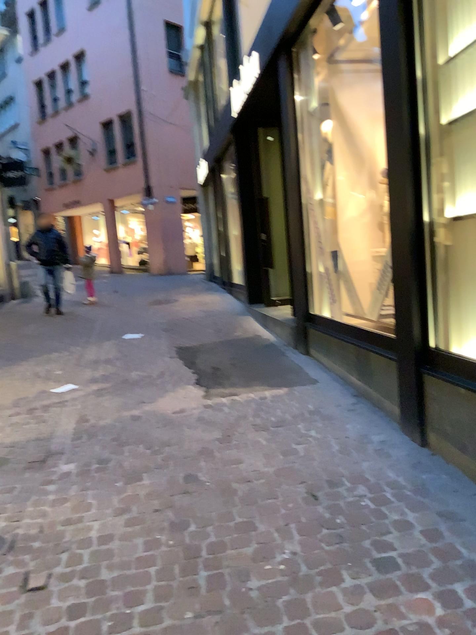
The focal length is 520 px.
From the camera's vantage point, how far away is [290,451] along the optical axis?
3010 millimetres

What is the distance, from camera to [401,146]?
2.77 m

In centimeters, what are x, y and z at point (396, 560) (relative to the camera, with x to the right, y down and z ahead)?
(59, 93, 195)

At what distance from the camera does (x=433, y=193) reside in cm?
282

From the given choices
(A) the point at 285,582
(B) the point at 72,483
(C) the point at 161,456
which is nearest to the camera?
(A) the point at 285,582

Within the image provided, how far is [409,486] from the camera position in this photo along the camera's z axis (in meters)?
2.50

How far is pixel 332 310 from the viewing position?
460 cm

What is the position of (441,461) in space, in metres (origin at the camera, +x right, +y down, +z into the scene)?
(1.07, 0.79, 2.75)

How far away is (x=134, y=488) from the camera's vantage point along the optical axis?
2742mm

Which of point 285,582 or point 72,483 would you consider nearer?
point 285,582

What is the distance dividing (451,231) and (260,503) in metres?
1.70

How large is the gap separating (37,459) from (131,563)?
4.65ft

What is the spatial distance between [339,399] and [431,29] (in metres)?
2.42

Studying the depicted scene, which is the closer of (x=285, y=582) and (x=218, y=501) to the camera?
(x=285, y=582)

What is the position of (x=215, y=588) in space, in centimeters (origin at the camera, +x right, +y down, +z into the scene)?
(-8, 101, 191)

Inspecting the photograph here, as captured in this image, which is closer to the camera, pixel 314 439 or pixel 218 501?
pixel 218 501

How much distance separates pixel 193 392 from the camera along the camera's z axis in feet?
14.1

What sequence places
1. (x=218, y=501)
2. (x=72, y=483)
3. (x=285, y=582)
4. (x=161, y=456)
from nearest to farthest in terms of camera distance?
(x=285, y=582) < (x=218, y=501) < (x=72, y=483) < (x=161, y=456)

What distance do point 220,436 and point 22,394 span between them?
2.35 metres

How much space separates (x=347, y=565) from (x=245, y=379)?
100 inches

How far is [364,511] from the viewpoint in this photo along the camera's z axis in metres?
2.31

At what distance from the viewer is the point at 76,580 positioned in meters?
2.02

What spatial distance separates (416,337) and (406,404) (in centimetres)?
38
